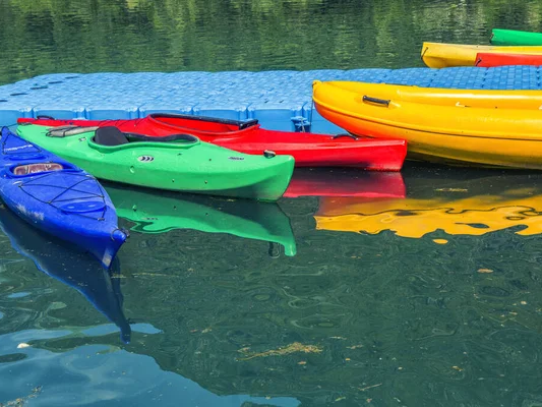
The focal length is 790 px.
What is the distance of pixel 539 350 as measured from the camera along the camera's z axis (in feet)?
16.6

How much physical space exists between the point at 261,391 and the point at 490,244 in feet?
9.23

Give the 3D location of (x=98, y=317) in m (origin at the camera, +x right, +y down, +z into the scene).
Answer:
(-1.24, 0.82, 5.67)

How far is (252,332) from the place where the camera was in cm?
539

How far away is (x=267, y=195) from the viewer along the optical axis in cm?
777

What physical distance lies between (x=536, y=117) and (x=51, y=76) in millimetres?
7773

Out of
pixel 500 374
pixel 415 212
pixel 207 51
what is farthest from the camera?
pixel 207 51

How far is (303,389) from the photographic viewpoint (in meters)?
4.72

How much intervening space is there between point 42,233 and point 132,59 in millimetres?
11687

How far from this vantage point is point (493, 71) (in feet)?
36.1

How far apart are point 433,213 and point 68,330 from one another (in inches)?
143

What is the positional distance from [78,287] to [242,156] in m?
2.49

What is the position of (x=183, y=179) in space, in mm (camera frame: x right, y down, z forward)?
(-891, -243, 8063)

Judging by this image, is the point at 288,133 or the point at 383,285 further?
the point at 288,133

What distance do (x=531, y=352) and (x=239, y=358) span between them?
6.08ft

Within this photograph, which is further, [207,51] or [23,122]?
[207,51]

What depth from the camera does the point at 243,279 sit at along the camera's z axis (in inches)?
245

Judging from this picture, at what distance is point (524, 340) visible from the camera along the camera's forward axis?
204 inches

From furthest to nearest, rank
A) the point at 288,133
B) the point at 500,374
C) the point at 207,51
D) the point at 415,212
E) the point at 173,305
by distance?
the point at 207,51
the point at 288,133
the point at 415,212
the point at 173,305
the point at 500,374

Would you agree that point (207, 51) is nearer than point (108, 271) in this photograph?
No

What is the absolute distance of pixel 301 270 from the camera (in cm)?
633

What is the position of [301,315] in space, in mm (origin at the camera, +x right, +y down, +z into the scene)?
(215, 791, 5580)

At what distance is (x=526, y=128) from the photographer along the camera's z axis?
815 centimetres
